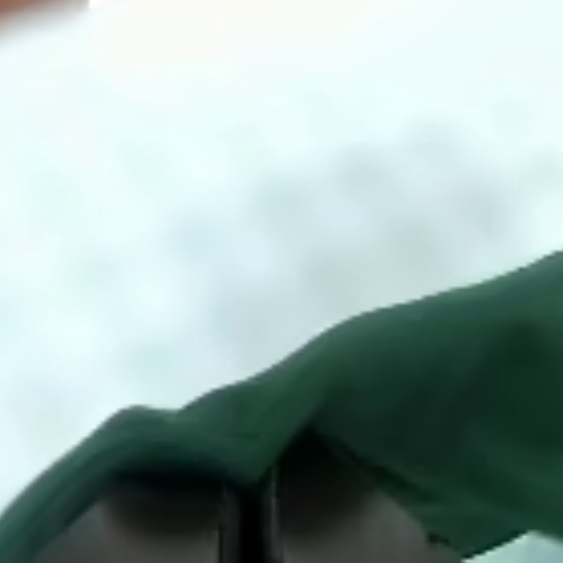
Query: Let me check the distance from the surface at [184, 378] to the surface at [34, 192]. Give it in centimeters. Leave out the unit.
Result: 17.7
Query: How far does the surface at [350, 232] lie from the point of view of this shot (centimeters)? Leave out the unit.
Result: 73.7
Query: how far is it the surface at [289, 180] to the surface at [212, 249]
Give it in centimeters. Leave out the unit.
Result: 8.6
